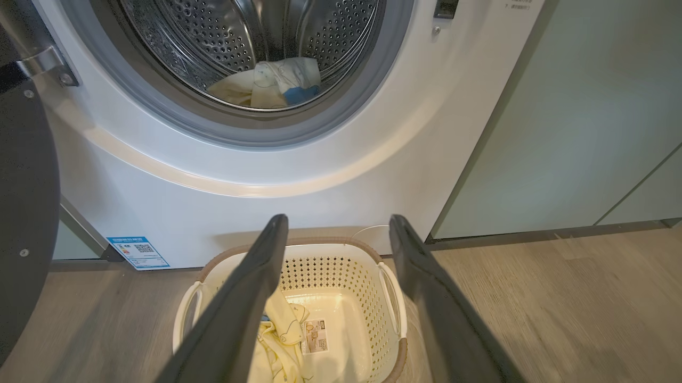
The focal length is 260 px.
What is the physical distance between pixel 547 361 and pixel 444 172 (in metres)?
0.418

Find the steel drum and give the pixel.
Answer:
(213, 32)

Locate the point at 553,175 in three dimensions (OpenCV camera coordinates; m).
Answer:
(0.370, -0.017, 0.439)

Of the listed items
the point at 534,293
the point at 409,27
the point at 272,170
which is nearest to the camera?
the point at 409,27

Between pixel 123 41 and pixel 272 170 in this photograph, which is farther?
pixel 272 170

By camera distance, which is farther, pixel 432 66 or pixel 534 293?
pixel 534 293

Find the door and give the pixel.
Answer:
(26, 186)

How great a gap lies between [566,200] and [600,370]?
12.72 inches

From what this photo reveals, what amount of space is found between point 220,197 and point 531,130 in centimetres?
46.0

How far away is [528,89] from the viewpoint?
1.021 ft

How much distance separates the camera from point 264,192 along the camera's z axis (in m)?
0.396

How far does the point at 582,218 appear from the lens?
1.856 feet

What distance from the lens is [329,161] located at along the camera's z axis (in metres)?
0.381

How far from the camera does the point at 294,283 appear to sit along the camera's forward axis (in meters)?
0.502

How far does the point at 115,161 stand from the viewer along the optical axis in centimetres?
32.1

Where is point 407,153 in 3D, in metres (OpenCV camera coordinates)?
(0.094, -0.044, 0.365)

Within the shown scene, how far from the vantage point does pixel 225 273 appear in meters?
0.423

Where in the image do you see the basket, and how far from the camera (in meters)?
[330, 266], 0.486 meters

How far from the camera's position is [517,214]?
1.685 ft

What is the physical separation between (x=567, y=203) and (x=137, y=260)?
2.819ft
